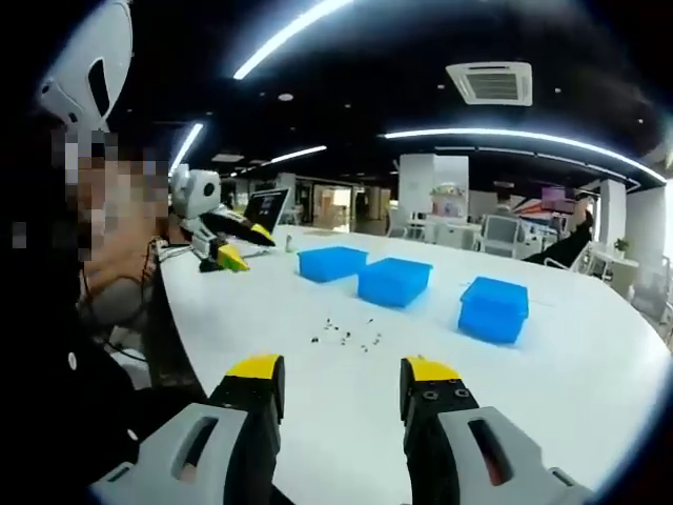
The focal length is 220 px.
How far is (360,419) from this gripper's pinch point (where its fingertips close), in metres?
0.10

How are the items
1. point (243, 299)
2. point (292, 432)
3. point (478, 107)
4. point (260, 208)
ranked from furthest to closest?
point (478, 107)
point (260, 208)
point (243, 299)
point (292, 432)

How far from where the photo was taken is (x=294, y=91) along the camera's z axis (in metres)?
2.39

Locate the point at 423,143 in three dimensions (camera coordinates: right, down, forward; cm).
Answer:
(175.4, -240.9, 408.8)

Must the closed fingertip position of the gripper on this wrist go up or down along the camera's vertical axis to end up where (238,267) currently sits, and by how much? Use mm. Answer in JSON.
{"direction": "up", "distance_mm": 39}

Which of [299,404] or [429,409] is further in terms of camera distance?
[299,404]

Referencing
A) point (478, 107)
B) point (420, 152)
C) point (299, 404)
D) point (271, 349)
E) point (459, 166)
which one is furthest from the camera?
point (420, 152)

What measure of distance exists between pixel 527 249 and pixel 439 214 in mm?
1882

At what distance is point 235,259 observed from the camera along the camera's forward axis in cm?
27.3

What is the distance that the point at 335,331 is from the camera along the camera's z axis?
1.038 ft

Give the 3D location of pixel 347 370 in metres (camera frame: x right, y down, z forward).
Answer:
(0.007, 0.132, 0.232)

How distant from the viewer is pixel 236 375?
8.3 centimetres

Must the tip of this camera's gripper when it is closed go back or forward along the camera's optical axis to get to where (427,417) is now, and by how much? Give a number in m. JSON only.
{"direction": "back", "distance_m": 0.069}

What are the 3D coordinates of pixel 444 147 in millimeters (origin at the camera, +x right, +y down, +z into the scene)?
(2263, -2380, 4087)

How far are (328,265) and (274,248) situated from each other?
0.43 m

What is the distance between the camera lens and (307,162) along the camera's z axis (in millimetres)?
4557

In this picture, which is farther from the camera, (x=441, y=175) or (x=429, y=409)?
(x=441, y=175)

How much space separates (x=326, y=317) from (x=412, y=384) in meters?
0.29

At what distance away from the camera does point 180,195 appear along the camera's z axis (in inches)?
10.18

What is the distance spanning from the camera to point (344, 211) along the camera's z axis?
4545mm

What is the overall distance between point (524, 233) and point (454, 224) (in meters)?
1.43

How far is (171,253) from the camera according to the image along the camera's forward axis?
2.452 ft

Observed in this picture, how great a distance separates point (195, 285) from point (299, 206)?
4495 millimetres

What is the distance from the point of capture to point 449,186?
11.855 feet

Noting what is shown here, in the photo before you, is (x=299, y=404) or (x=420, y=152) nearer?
(x=299, y=404)

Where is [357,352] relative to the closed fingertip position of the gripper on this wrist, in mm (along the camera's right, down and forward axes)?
(9, 69, 138)

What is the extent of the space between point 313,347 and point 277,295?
0.628ft
